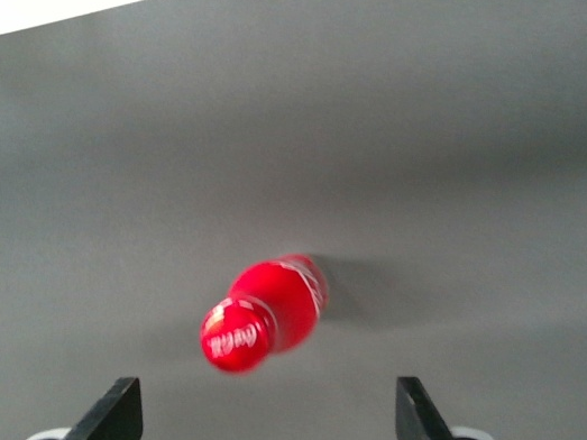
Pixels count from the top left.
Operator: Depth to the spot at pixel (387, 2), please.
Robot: about 14 inches
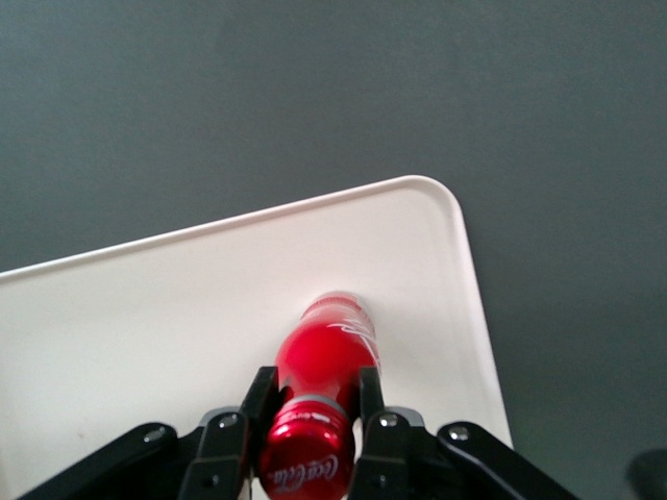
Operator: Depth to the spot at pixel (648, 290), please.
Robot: about 12 inches
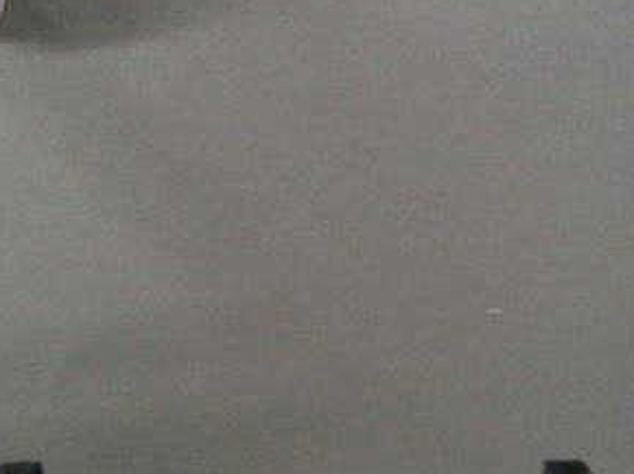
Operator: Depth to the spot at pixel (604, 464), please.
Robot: about 21 inches
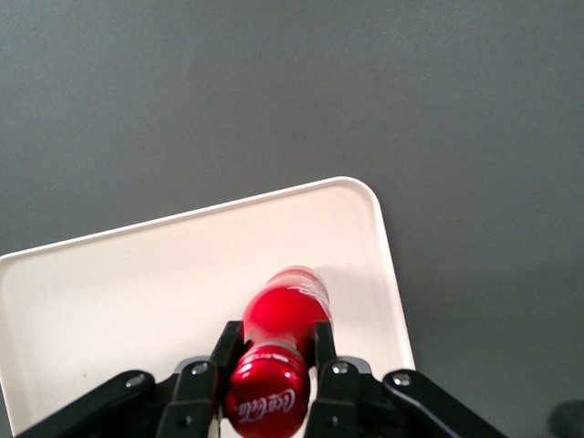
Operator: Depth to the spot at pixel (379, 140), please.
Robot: about 13 inches
